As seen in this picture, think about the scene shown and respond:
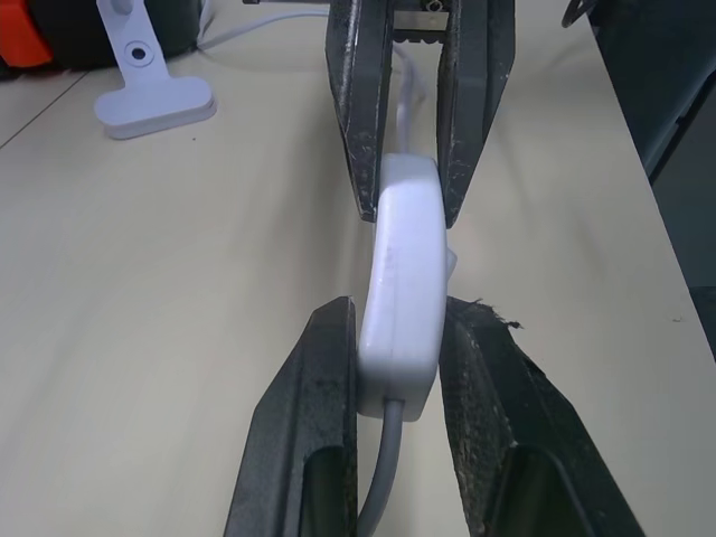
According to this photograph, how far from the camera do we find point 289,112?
0.29 meters

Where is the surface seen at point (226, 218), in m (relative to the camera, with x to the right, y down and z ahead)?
(-0.068, -0.027, 0.229)

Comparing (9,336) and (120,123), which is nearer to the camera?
(9,336)

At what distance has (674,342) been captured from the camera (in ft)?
0.58

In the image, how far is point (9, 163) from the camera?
27.4cm

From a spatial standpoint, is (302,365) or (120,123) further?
(120,123)

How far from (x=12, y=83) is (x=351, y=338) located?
1.318 ft

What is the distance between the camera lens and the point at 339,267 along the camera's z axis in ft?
0.67

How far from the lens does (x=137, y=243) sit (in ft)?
0.73

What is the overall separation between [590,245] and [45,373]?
247mm

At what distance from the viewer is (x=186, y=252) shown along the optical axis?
0.708ft

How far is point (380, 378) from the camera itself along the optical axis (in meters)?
0.07

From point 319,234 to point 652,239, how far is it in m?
0.16

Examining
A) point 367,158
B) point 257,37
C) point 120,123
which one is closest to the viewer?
point 367,158

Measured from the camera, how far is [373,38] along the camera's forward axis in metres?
0.10

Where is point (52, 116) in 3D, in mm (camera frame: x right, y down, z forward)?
(-214, -108, 305)

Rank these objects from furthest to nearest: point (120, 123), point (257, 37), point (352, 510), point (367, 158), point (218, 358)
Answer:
point (257, 37)
point (120, 123)
point (218, 358)
point (367, 158)
point (352, 510)

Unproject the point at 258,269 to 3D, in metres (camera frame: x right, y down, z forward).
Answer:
(-0.046, -0.001, 0.207)

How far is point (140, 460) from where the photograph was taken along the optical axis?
0.508ft

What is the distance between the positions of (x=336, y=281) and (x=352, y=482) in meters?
0.14

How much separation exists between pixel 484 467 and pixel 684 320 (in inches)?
6.54

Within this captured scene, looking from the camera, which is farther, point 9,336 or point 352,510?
point 9,336

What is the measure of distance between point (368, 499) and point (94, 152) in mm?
286
